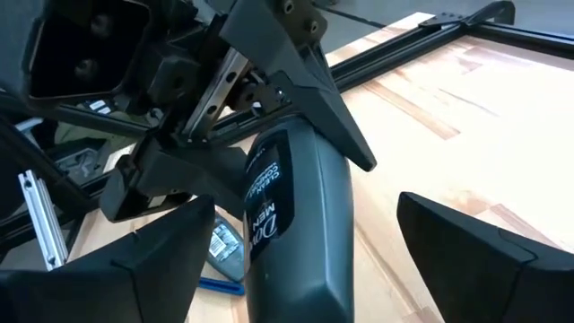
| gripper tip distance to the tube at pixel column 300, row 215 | 37 millimeters. |
